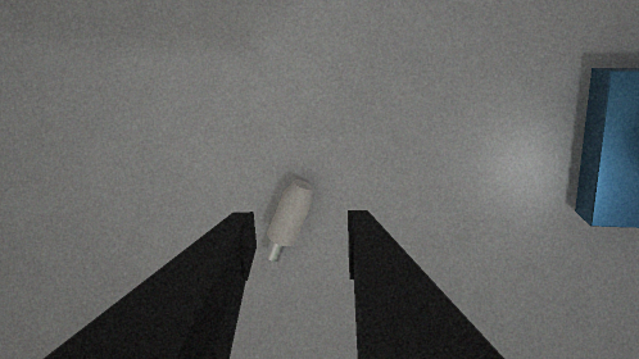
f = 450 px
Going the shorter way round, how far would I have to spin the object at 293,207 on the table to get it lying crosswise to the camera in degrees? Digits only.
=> 68
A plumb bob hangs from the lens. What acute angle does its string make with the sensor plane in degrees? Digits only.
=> 70
